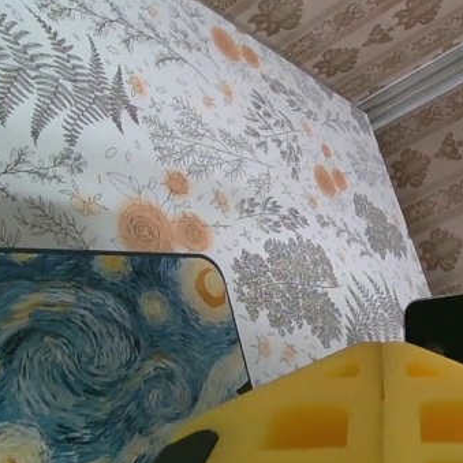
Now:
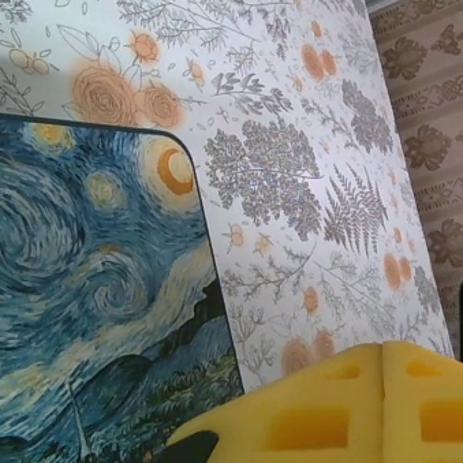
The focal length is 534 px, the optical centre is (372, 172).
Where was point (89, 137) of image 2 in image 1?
[141, 263]
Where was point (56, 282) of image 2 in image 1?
[119, 385]
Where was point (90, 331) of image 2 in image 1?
[146, 428]
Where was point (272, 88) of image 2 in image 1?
[289, 207]
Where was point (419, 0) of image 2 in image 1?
[419, 114]
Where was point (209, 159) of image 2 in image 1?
[236, 276]
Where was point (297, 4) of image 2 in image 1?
[307, 131]
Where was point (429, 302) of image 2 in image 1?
hidden
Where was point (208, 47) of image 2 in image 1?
[230, 177]
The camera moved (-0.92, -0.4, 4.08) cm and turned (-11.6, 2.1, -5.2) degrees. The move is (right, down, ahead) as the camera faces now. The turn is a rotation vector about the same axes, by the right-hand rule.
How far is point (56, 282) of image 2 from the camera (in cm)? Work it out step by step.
In image 1: (119, 385)
Lens distortion: small
With the camera's turn undone = (119, 385) rotated by (11.6, -2.1, 5.2) degrees = (96, 247)
Parallax in x = 96 − 56 = 40 px
Pixels from centre = 96 − 372 = -276 px
Depth = (focal length × move right − pixels from centre × move ahead) / parallax = (534 × (-0.92) − (-276) × 4.08) / 40 = (-491.28 − (-1126.08)) / 40 = 634.8 / 40 = 15.9 cm
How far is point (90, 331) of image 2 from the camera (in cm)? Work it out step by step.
In image 1: (146, 428)
Lens distortion: small
With the camera's turn undone = (146, 428) rotated by (11.6, -2.1, 5.2) degrees = (122, 288)
Parallax in y = 288 − 331 = -43 px
Pixels from centre = 288 − 172 = 116 px
Depth = (focal length × move down − pixels from centre × move ahead) / parallax = (534 × (-0.4) − 116 × 4.08) / (-43) = (-213.6 − 473.28) / (-43) = -686.88 / (-43) = 16.0 cm
